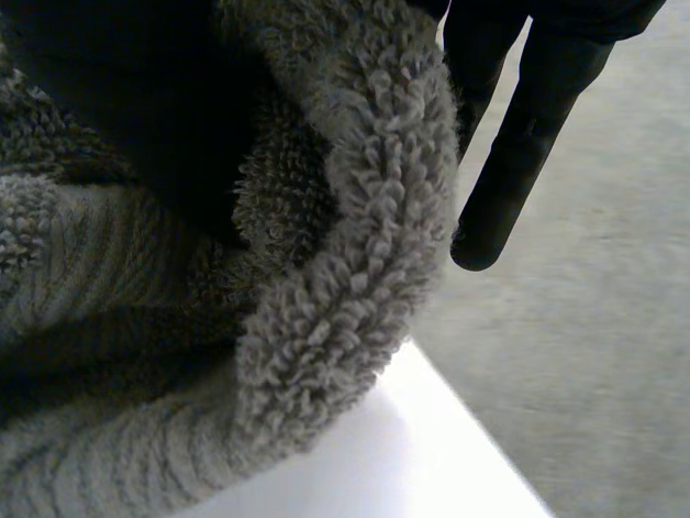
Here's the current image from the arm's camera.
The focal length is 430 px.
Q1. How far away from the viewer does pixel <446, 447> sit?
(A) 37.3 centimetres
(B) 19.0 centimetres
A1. B

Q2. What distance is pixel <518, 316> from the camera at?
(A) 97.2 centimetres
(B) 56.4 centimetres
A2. B

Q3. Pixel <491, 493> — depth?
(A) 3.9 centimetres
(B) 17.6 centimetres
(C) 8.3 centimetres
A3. B

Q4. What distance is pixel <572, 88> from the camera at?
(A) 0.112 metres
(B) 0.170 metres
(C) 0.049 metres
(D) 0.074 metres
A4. A

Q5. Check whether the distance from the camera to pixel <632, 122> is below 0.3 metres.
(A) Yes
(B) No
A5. B

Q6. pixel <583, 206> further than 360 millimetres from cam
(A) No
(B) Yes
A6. B

